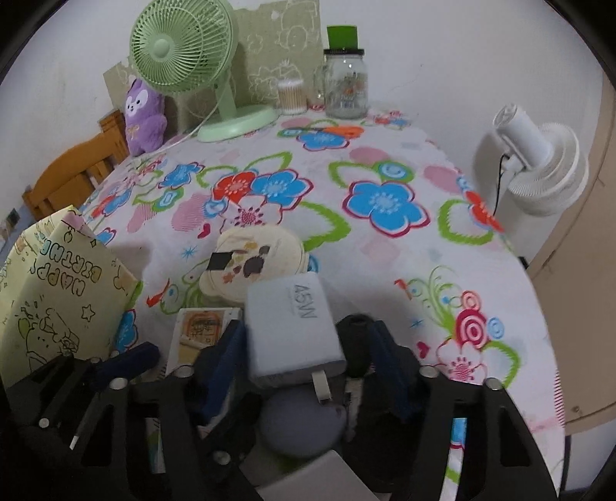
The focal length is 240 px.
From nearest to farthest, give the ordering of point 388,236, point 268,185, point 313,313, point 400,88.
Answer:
point 313,313 < point 388,236 < point 268,185 < point 400,88

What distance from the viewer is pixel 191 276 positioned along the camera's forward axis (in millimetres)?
175

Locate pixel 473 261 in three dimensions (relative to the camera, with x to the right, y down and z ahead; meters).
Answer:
(0.134, -0.002, 0.155)

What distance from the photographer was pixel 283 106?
0.409 m

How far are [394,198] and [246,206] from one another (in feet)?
0.468

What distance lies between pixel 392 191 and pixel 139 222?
0.294 m

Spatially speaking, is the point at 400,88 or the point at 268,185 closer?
the point at 268,185

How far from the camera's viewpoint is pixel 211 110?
0.462 meters

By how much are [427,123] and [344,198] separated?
0.473 meters

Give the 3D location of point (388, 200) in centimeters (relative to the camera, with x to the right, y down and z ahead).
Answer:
(7.8, -6.0, 20.8)

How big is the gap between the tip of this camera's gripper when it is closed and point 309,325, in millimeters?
20

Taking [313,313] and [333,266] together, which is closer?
[313,313]

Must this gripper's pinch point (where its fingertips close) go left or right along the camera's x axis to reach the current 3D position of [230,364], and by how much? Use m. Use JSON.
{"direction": "left", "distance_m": 0.031}

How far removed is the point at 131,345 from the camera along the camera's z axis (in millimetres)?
139

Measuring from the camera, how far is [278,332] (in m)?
0.109

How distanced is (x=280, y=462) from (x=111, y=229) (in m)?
0.334

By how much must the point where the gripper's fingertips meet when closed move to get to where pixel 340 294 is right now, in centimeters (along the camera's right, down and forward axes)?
(2.1, -1.7, 2.4)

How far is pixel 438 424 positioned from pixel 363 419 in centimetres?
6.1

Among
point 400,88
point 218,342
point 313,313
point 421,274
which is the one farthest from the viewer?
point 400,88

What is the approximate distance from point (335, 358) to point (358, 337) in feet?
0.067

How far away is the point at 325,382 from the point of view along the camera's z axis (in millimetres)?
96

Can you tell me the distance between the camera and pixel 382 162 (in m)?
0.255

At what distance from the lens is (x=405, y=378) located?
0.069 meters

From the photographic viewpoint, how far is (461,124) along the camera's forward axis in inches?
17.57

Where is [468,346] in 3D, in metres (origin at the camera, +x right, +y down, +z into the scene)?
(0.103, 0.052, 0.117)

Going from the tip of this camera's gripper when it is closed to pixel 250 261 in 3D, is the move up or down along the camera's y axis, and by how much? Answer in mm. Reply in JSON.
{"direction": "up", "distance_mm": 39}

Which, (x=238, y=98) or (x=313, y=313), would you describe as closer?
(x=313, y=313)
